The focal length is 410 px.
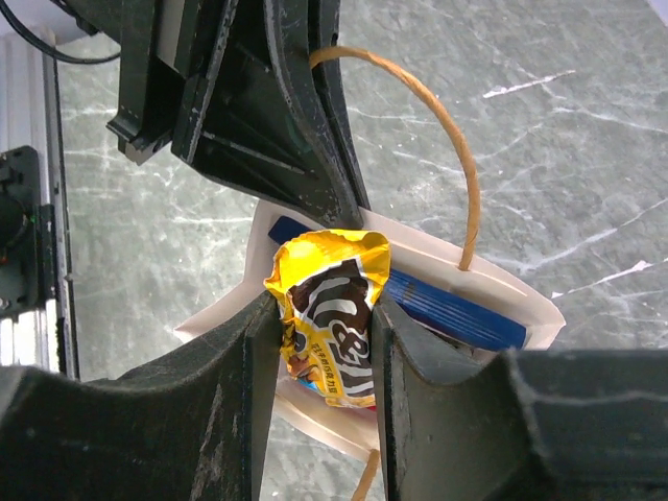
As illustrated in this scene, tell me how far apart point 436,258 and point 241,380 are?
118mm

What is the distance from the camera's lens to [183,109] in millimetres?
149

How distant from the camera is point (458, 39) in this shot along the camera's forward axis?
0.477m

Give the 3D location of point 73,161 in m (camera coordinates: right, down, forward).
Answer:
(-0.315, -0.101, 0.477)

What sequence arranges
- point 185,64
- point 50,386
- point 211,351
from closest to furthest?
point 50,386
point 211,351
point 185,64

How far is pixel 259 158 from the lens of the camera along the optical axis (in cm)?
17.0

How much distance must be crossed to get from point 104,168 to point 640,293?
0.568 m

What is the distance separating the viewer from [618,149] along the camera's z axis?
413 millimetres

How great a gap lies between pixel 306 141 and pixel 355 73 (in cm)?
35.7

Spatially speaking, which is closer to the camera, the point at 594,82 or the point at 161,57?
the point at 161,57

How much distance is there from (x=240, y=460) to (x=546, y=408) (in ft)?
0.268

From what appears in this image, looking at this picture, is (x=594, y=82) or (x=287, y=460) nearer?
(x=287, y=460)

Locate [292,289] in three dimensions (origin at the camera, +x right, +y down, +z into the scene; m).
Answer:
(-0.015, 0.013, 0.123)

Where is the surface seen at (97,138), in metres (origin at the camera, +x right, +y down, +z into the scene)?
(-0.291, -0.130, 0.484)

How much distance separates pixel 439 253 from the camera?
0.614ft

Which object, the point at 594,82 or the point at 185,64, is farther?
the point at 594,82

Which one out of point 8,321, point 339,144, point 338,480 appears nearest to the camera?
point 339,144

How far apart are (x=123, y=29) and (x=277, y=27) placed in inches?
1.87

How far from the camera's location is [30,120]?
0.498 metres

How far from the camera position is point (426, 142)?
0.438 meters

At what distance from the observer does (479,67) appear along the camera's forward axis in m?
0.462

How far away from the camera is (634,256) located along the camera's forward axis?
0.378m
